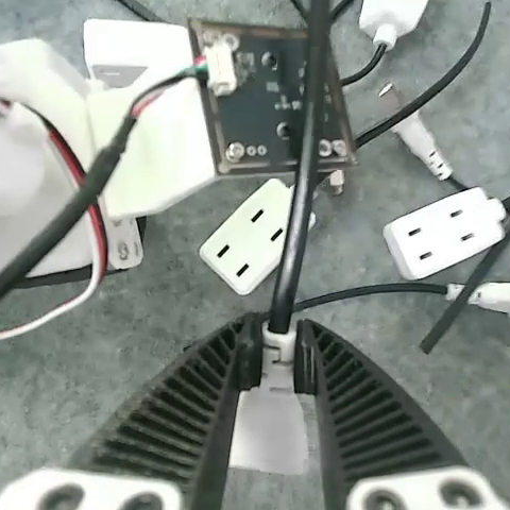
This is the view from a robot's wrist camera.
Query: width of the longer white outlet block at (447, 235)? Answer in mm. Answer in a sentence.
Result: To grasp the longer white outlet block at (447, 235), the gripper must open about 30 mm.
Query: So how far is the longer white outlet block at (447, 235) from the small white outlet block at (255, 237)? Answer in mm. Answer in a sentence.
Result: The small white outlet block at (255, 237) lies at a distance from the longer white outlet block at (447, 235) of about 88 mm.
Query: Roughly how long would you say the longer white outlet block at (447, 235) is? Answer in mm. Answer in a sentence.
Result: Measured along its longest side, the longer white outlet block at (447, 235) is about 56 mm.
